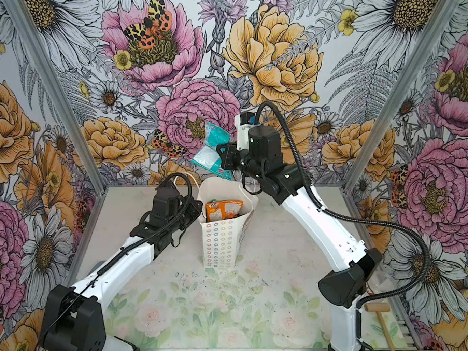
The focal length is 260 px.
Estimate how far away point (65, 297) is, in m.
0.433
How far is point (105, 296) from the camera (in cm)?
46.4
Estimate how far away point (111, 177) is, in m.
1.238
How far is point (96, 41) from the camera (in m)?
0.811
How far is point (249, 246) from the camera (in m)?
1.033
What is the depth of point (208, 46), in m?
0.826
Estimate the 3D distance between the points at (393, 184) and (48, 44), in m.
1.275
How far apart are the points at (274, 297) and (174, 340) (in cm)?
35.9
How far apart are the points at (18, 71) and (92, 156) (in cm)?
41.7
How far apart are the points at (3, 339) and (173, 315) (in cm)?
46.1
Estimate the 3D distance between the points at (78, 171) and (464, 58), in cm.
132.9
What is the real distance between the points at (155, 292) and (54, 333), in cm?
48.4
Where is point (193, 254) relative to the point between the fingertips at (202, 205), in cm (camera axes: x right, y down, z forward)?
-4.3, 18.8, 16.1
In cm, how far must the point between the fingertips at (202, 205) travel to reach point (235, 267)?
28.6
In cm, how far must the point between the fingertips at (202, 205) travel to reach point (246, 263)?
30.3
